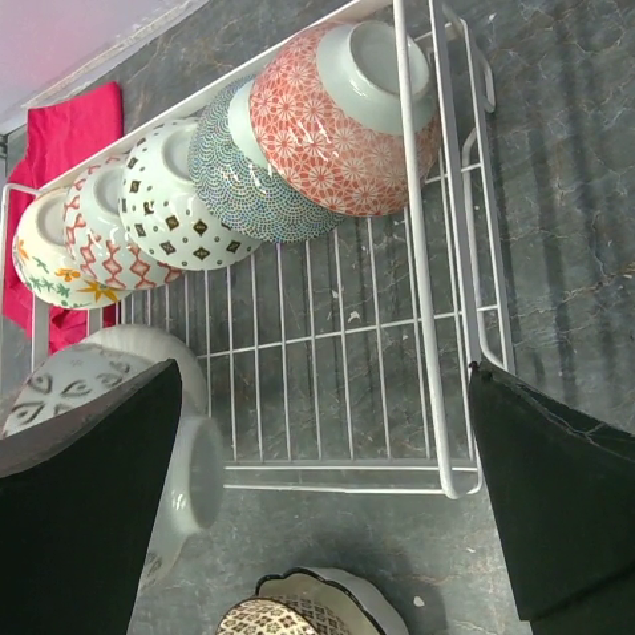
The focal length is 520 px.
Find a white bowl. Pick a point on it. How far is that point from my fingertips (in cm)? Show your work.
Where the fingertips would meet: at (322, 379), depth: about 14.9 cm
White bowl: at (165, 218), depth: about 34.0 cm
Forward = object depth - fingertip depth = 34.0 - 14.9 = 19.1 cm
Right of the fingertips: about -10.6 cm
Down from the fingertips: about -8.4 cm
Distance = sqrt(forward^2 + right^2 + down^2) = sqrt(19.1^2 + (-10.6)^2 + (-8.4)^2) = 23.4 cm
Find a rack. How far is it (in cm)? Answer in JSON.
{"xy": [336, 362], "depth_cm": 40.2}
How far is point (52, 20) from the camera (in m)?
0.57
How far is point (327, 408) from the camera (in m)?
0.40
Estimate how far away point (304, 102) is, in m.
0.26
